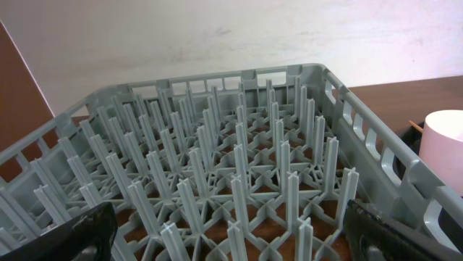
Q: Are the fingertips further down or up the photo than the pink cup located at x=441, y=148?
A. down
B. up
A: A.
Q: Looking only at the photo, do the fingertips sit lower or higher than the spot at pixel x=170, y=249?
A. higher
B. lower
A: A.
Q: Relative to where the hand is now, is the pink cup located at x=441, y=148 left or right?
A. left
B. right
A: B.
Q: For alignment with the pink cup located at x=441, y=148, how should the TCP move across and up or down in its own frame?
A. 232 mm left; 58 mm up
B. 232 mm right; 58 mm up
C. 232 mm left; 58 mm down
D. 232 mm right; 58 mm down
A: D.
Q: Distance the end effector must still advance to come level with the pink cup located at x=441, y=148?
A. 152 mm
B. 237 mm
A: A.
